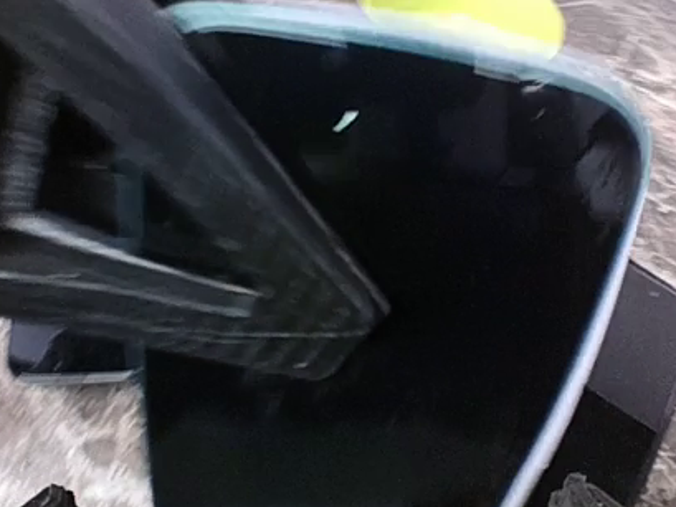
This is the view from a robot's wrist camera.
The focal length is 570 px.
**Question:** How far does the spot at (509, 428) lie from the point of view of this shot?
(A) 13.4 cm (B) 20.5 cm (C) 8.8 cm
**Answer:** (C)

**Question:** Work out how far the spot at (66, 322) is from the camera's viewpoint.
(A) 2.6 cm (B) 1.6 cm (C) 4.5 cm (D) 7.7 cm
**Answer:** (D)

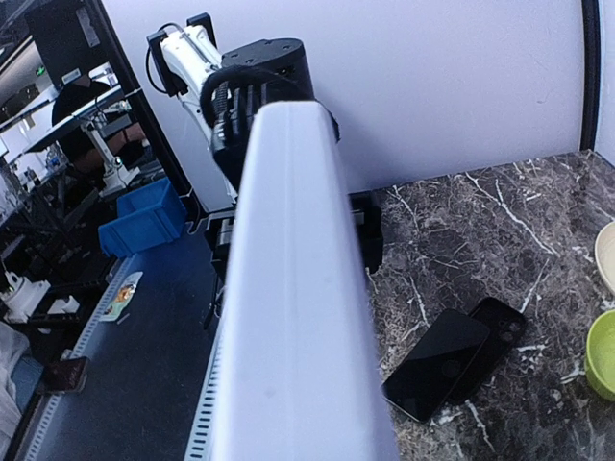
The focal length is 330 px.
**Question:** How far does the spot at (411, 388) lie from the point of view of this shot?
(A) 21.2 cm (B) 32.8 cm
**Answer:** (B)

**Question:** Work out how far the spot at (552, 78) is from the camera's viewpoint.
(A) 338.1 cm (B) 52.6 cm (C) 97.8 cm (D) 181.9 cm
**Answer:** (B)

